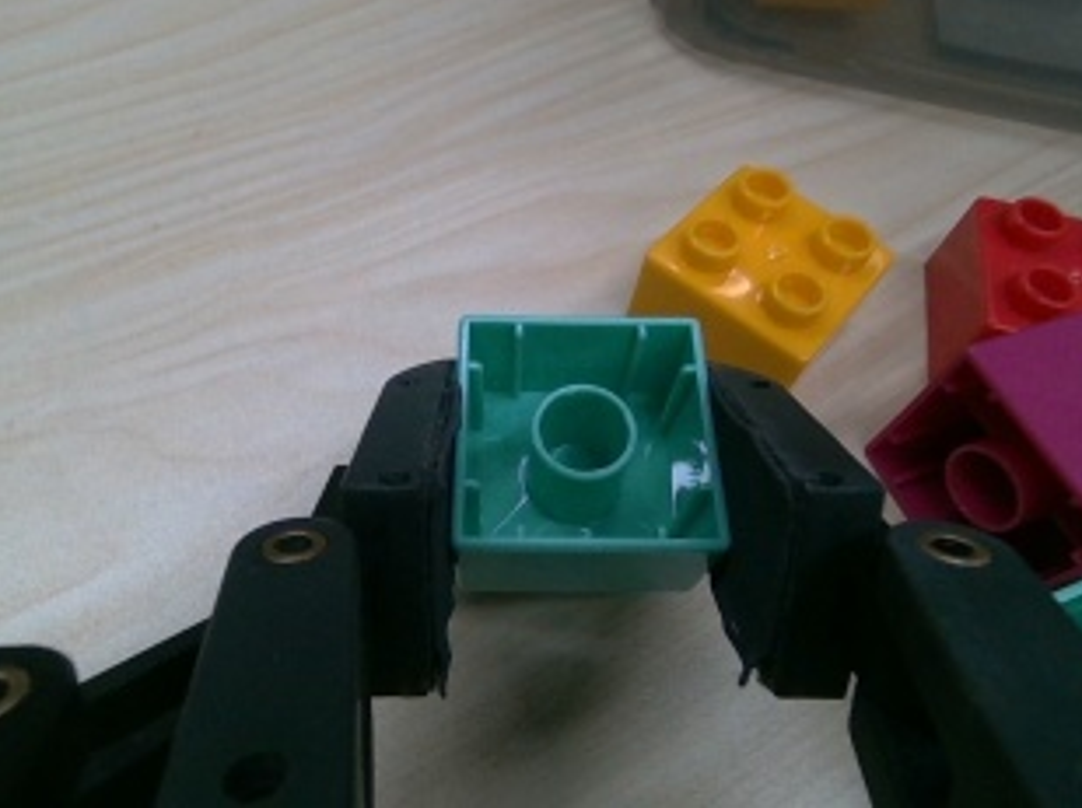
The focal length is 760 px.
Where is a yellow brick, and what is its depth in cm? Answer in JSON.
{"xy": [765, 267], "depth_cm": 12.6}
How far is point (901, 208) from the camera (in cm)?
16.3
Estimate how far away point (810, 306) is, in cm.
12.2
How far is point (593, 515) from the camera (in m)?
0.095
